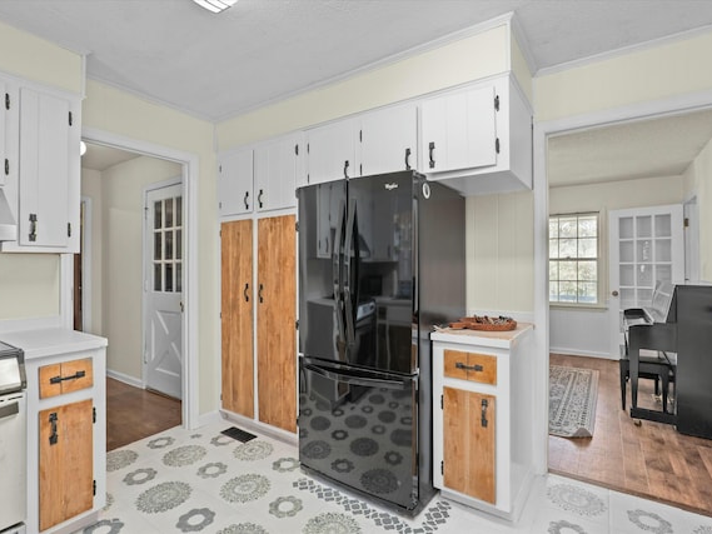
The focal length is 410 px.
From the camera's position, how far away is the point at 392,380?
217 centimetres

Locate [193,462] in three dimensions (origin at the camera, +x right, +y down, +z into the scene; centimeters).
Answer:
(-109, 131, 274)

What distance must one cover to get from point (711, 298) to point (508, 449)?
228 centimetres

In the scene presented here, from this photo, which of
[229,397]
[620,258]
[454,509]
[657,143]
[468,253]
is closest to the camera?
[454,509]

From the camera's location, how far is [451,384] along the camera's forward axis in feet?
7.21

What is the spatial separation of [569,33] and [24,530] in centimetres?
359

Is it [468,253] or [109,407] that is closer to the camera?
[468,253]

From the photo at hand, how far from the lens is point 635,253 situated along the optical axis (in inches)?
223

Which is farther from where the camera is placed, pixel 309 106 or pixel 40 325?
pixel 309 106

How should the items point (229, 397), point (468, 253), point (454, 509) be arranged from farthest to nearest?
point (229, 397)
point (468, 253)
point (454, 509)

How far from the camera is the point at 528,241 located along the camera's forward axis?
260 centimetres

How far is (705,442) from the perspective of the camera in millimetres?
3130

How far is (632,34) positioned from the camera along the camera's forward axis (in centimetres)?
223

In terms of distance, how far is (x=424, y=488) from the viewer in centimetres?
221

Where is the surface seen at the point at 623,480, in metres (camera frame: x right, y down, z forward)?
(1.63, 1.30, 2.54)

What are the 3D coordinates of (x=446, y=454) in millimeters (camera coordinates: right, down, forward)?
(481, 1007, 2222)

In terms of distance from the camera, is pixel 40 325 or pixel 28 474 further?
pixel 40 325

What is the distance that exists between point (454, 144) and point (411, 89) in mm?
472

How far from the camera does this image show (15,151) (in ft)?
6.91

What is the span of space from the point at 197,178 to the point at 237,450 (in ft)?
7.07

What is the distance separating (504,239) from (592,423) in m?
1.94

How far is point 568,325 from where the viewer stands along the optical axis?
6.12 m

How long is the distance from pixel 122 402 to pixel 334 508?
9.00 ft
